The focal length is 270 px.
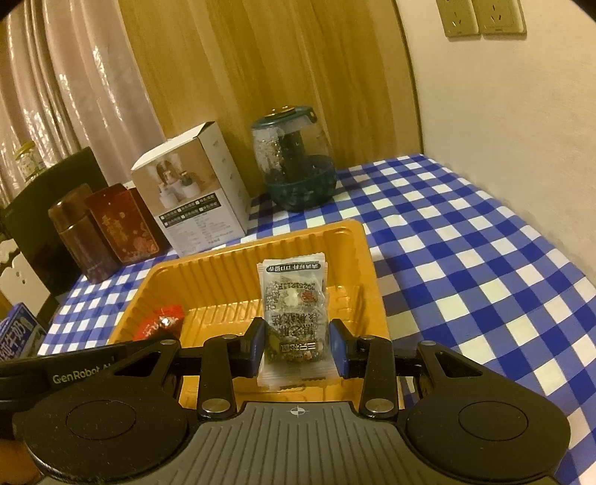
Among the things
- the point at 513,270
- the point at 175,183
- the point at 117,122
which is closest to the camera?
the point at 513,270

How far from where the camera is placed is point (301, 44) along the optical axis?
0.401m

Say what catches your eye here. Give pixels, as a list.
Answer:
- clear grey-printed snack packet (294, 309)
- blue box (18, 331)

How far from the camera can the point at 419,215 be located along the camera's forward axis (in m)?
0.373

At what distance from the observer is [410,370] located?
0.259 ft

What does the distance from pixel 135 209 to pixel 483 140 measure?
23.66 inches

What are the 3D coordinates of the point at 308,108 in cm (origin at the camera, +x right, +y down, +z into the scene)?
(1.7, -23.3, 39.2)

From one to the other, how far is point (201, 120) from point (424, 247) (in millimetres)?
443

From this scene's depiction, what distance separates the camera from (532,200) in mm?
269

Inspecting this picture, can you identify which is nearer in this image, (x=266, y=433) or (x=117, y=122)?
(x=266, y=433)

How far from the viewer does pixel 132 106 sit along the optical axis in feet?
3.588

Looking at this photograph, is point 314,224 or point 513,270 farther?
point 314,224

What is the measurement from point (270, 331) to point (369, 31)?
21.77 inches

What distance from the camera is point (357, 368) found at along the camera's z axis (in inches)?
3.63

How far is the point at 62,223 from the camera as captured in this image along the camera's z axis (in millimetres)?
414

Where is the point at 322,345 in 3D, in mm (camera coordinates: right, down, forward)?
(13, 47, 146)

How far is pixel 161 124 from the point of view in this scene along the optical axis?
451 millimetres

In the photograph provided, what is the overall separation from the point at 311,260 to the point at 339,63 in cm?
45.5
